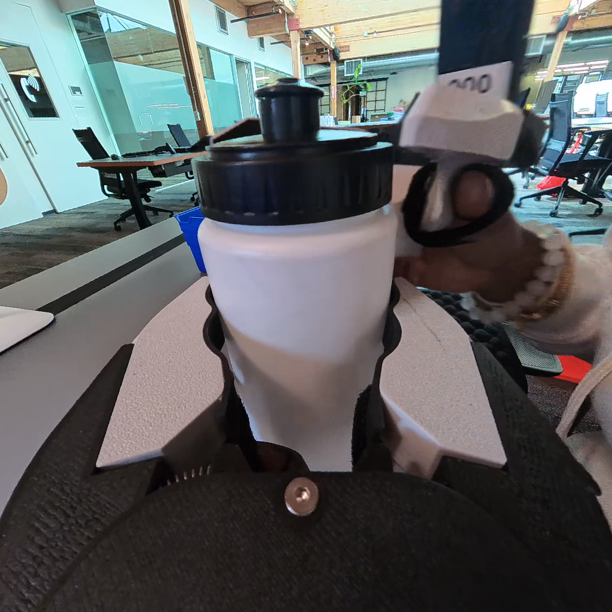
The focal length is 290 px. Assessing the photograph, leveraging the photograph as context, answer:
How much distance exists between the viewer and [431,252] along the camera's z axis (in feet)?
0.57

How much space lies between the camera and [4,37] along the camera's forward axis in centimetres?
338.9

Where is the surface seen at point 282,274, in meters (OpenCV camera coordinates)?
(-0.006, -0.009, 0.079)

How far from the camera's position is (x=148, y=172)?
3.90m

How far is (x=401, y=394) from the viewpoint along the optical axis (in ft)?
0.24

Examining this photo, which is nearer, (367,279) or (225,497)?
(225,497)

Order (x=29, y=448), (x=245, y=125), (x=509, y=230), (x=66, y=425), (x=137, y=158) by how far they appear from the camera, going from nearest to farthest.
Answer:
(x=66, y=425), (x=245, y=125), (x=509, y=230), (x=29, y=448), (x=137, y=158)

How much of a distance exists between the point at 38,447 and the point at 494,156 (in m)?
0.35

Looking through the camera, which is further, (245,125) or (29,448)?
(29,448)

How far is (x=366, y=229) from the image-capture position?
0.267 feet

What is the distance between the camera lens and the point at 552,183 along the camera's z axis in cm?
311.4

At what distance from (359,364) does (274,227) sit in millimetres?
57

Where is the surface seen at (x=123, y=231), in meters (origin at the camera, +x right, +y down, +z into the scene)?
(-2.043, -0.846, 3.177)

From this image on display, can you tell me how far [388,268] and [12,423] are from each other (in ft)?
1.16

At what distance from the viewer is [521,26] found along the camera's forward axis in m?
0.14

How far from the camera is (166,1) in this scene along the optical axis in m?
4.58

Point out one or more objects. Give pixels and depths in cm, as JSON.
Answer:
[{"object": "black screw lid", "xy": [292, 184], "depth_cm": 7.0}, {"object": "grey table", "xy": [38, 383], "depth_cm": 29.7}, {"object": "white bottle", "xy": [295, 346], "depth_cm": 9.3}]

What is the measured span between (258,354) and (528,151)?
126 millimetres
